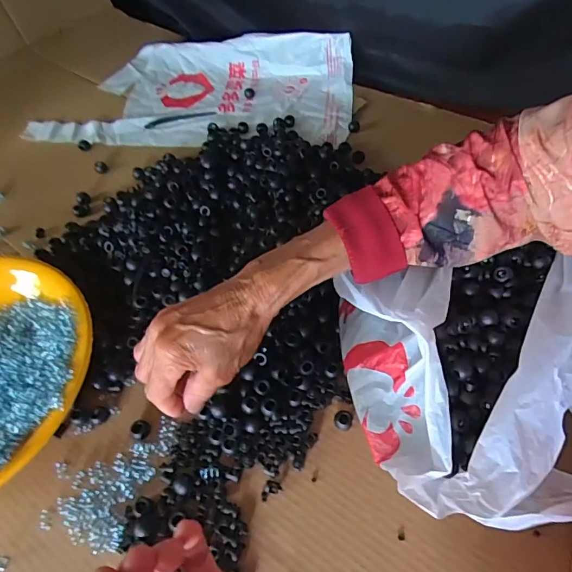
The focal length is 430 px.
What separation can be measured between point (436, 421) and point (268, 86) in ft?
1.877

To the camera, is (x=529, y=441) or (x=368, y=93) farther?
(x=368, y=93)

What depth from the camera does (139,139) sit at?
608mm

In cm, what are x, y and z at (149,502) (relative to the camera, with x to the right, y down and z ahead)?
(-10.4, 16.5, 33.0)

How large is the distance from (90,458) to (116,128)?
1.490 feet

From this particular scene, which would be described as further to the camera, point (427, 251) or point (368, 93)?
point (368, 93)

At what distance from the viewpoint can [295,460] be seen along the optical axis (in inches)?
13.39

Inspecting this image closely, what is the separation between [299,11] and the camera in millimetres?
661

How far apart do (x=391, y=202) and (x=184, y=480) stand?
0.260 meters

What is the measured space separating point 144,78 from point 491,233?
2.048 ft

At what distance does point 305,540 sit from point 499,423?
16.0cm

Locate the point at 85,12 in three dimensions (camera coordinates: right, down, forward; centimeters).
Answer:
(-40.9, -55.7, 88.6)

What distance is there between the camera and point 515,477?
254mm

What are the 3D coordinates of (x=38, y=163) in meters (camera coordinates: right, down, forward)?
(-0.347, -0.172, 0.610)

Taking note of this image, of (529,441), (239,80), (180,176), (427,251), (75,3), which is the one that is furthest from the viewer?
(75,3)

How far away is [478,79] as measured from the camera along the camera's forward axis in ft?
1.875

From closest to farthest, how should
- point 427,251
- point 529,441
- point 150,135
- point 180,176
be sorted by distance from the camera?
point 529,441 → point 427,251 → point 180,176 → point 150,135

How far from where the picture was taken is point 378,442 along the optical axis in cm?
31.0

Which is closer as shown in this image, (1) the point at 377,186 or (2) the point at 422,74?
(1) the point at 377,186

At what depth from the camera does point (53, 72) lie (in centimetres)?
71.5

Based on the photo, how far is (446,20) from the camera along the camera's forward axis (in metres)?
0.556

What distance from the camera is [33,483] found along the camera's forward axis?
1.144 ft

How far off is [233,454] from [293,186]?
290 millimetres
